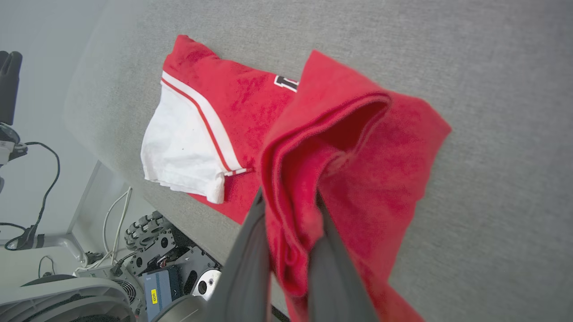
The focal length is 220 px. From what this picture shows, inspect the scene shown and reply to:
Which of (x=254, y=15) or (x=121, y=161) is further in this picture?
(x=121, y=161)

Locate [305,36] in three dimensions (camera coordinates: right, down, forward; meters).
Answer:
(0.021, -0.121, 0.219)

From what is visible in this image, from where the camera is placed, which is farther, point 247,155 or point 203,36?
point 203,36

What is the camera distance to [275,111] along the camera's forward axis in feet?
0.662

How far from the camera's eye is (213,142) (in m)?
0.219

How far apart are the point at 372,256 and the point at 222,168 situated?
151mm

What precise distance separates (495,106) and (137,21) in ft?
1.739

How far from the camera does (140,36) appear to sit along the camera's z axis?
37.1 centimetres

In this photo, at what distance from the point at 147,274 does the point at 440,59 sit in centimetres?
70.7

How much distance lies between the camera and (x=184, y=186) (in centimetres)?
24.3

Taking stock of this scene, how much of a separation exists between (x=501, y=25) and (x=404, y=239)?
174 mm

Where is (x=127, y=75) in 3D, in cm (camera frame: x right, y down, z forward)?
(-26.3, -13.7, 36.1)

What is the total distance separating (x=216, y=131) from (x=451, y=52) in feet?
0.692

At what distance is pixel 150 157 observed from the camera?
10.18 inches

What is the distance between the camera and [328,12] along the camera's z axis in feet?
0.703

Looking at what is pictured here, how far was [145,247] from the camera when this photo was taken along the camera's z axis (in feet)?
1.831

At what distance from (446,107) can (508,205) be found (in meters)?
0.076

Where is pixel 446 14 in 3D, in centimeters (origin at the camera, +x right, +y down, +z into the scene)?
(13.0, -11.4, 16.8)

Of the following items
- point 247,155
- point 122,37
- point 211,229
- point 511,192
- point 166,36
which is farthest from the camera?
point 122,37

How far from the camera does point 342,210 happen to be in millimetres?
164

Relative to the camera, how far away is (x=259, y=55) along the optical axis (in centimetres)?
24.0

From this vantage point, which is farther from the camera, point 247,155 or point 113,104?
point 113,104

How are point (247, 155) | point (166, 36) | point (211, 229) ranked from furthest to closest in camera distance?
point (166, 36) > point (211, 229) > point (247, 155)
